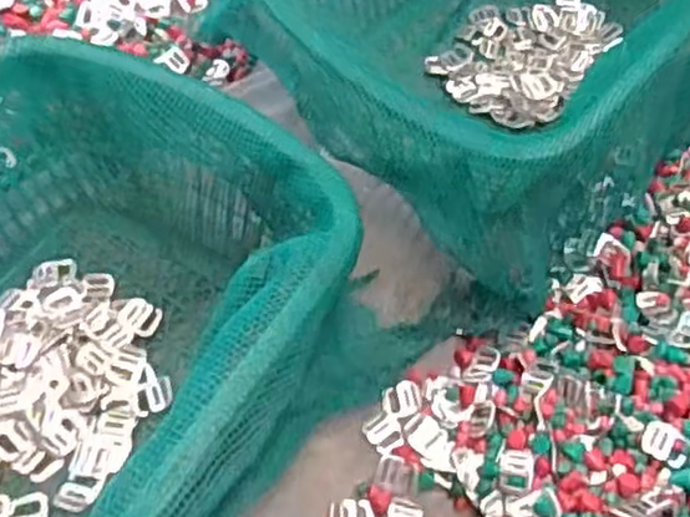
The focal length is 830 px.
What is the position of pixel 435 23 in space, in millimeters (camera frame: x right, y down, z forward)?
(99, -258, 894)

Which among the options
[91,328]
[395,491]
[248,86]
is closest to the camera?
[395,491]

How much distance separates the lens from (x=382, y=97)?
638mm

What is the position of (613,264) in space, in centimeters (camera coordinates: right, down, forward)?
(23.3, 0.6, 70.3)

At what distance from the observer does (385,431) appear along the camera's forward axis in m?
0.665

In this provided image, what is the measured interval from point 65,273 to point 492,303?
0.359m

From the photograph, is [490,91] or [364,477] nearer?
[364,477]

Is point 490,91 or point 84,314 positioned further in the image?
point 490,91

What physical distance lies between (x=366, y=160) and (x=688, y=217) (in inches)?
11.63

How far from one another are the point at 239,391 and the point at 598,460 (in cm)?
27.5

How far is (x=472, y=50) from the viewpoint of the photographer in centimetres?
86.8

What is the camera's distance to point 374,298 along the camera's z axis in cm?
73.8

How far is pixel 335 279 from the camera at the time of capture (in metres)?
0.554

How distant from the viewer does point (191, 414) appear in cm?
49.4

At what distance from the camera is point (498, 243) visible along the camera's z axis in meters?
0.643

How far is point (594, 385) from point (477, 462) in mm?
108

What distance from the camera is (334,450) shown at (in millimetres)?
654

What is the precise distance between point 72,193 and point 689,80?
562mm

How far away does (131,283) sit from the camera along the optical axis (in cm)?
75.1

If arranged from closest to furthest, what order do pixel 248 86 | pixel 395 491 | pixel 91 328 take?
pixel 395 491
pixel 91 328
pixel 248 86

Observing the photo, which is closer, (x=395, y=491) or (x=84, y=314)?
(x=395, y=491)

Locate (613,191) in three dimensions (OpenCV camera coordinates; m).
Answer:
(0.244, -0.061, 0.734)

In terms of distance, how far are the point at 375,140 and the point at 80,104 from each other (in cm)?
24.8
